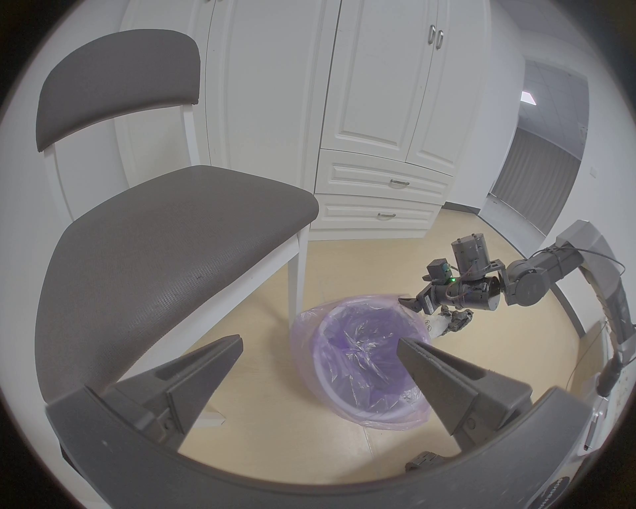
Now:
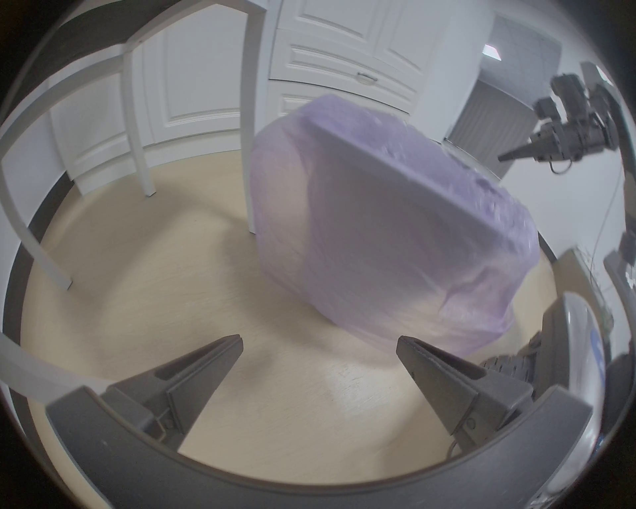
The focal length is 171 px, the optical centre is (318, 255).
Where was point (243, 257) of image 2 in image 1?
[282, 351]
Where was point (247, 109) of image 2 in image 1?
[292, 295]
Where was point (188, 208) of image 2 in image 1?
[249, 301]
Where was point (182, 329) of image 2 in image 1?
[241, 387]
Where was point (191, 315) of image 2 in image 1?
[247, 381]
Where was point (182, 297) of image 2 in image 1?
[243, 368]
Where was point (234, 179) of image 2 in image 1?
[282, 278]
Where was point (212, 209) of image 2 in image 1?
[266, 307]
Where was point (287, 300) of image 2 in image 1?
[303, 384]
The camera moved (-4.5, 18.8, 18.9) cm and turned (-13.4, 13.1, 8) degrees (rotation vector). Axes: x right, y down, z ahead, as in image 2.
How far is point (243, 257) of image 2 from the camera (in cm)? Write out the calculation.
Same point in image 1: (282, 351)
Lens distortion: too large to triangulate
Depth ≈ 29.8 cm
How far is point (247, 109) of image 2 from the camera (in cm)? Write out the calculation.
Same point in image 1: (292, 295)
Lens distortion: too large to triangulate
Depth ≈ 15.6 cm
